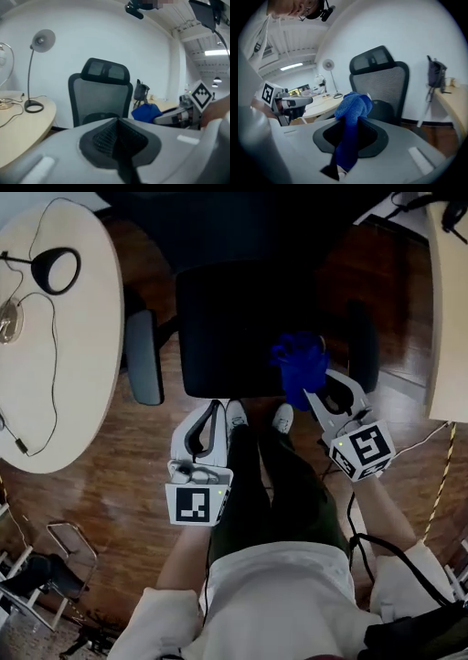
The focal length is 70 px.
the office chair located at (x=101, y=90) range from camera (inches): 17.5
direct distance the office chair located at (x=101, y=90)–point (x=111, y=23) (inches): 43.1
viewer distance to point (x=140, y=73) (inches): 41.9
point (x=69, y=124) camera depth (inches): 33.6
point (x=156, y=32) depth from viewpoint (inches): 42.0
